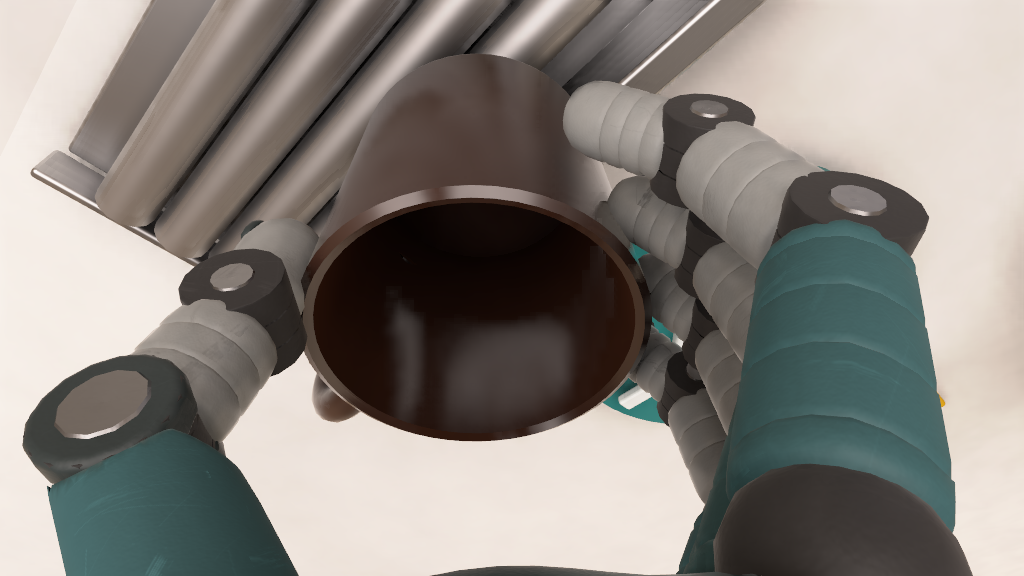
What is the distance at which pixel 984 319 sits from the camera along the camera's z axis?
0.34 m

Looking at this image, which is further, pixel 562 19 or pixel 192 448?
pixel 562 19

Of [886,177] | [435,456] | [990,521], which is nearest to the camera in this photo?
[886,177]

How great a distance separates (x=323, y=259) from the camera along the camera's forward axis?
122 mm

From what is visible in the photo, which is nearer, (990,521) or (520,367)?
(520,367)

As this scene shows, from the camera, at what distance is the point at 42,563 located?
1.591ft

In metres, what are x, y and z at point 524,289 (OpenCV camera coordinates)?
(0.005, 0.001, 0.208)

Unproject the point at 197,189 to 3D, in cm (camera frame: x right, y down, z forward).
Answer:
(-12.0, -3.8, 21.9)

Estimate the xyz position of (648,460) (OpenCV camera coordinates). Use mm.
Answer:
(100, 126, 419)

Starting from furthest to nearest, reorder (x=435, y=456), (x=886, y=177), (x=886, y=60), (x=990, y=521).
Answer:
(x=990, y=521) > (x=435, y=456) > (x=886, y=177) > (x=886, y=60)

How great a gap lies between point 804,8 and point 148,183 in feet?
0.84

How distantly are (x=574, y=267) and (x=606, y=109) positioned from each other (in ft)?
0.29

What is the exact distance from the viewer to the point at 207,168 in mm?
214

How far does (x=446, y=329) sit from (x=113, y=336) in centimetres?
23.4

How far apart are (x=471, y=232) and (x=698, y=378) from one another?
10.7 centimetres

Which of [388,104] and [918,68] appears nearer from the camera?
[388,104]

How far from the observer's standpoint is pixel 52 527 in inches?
17.62

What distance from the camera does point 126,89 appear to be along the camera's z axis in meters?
0.22

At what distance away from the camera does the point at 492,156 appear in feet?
0.41

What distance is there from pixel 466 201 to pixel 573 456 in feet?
1.09

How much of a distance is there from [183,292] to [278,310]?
18mm

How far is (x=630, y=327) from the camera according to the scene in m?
0.14

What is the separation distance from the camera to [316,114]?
0.20 metres
